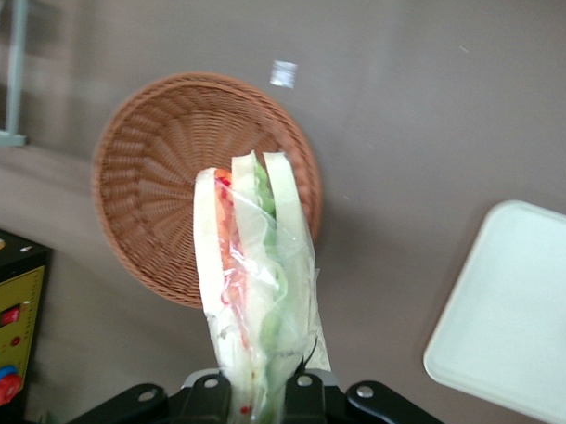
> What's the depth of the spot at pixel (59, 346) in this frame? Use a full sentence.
The image puts the spot at pixel (59, 346) at a depth of 59.0cm.
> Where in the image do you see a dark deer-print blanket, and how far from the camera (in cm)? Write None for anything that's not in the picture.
None
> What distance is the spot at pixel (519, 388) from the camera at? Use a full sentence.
From the lens, the spot at pixel (519, 388) is about 47.8cm away.
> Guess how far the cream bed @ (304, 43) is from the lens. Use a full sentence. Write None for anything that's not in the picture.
None
